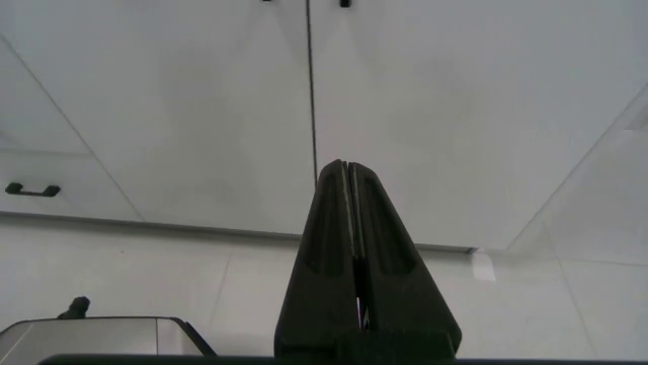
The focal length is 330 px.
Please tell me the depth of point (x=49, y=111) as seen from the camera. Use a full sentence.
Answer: The distance between the lens and point (x=49, y=111) is 0.502 metres.
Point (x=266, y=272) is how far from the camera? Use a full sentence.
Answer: Point (x=266, y=272) is at a depth of 0.779 metres.
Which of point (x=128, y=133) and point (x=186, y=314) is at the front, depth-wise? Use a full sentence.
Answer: Of point (x=186, y=314) and point (x=128, y=133), the one nearer the lens is point (x=128, y=133).
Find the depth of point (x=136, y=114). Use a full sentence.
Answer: In this image, the depth of point (x=136, y=114) is roughly 0.498 metres.
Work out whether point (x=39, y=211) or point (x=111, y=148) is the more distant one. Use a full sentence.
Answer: Between point (x=39, y=211) and point (x=111, y=148), the more distant from the lens is point (x=39, y=211).
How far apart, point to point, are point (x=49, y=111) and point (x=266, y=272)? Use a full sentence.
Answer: Taking depth into account, point (x=49, y=111) and point (x=266, y=272) are 0.512 metres apart.
